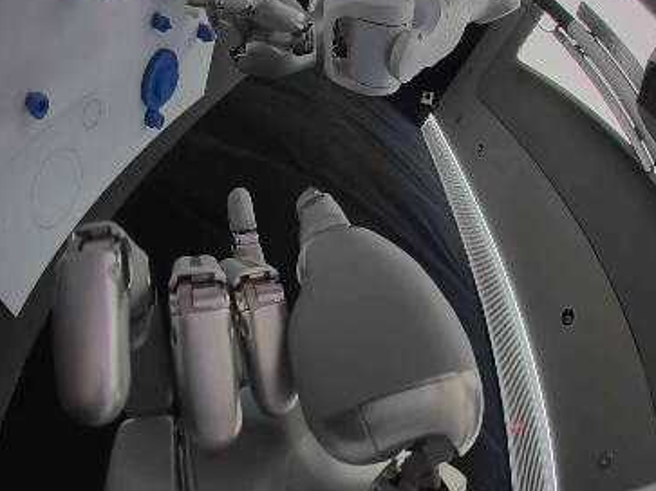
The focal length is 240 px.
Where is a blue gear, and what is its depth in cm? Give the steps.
Pixel: (161, 71)
Opposite edges: (152, 109), (167, 50)
Size in the image = sqrt((167 - 152)^2 + (109 - 50)^2) = 61 px
True size: about 5.6 cm
Distance = focal length * true size / size in the image = 240 * 5.6 / 61 = 22.0 cm
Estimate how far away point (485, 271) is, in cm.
142.0
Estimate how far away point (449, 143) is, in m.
2.397
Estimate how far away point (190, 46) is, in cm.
26.9
